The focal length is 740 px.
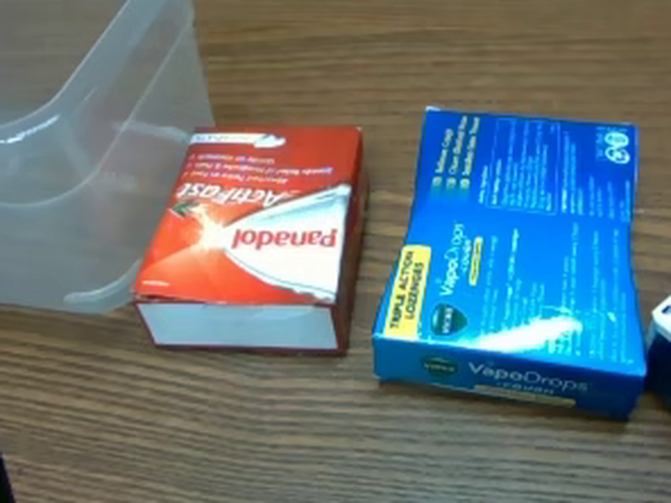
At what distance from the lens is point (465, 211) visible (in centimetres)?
25.6

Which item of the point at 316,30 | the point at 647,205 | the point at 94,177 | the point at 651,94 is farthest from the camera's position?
the point at 316,30

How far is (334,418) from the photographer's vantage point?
245 millimetres

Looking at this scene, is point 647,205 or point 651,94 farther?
point 651,94

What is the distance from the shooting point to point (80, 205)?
23.2 cm

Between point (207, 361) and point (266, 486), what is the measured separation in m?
0.052

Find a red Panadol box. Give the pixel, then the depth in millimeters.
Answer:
[252, 234], 255 millimeters

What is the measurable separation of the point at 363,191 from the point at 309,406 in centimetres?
9.3

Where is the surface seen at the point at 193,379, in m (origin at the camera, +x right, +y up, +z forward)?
(-0.049, -0.044, 0.260)

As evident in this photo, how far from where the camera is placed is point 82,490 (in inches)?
9.37

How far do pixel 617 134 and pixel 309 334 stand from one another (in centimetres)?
13.7

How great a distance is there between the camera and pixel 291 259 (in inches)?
9.68

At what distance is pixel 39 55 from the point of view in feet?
1.081

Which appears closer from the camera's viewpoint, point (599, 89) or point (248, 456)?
point (248, 456)

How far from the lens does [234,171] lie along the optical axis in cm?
27.8

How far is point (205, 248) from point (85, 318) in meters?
0.063

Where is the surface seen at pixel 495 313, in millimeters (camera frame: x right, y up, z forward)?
(50, -19, 228)

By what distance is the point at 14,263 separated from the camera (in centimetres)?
26.1
